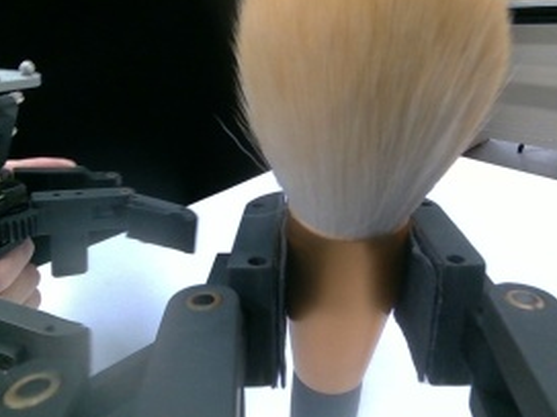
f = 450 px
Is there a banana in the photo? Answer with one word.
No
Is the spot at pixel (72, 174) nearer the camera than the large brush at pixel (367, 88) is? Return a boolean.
False
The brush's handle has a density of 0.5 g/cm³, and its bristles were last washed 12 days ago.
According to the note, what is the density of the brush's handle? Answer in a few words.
0.5 g/cm³
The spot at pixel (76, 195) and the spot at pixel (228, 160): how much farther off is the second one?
1.292 m
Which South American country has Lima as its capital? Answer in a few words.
Peru
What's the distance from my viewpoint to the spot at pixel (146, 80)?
1.265 m
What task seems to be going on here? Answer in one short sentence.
A gripper is holding up a soft-bristled brush.
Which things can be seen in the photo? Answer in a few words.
Brush, dark gripper jaws, another gripper, part of a hand, white surface
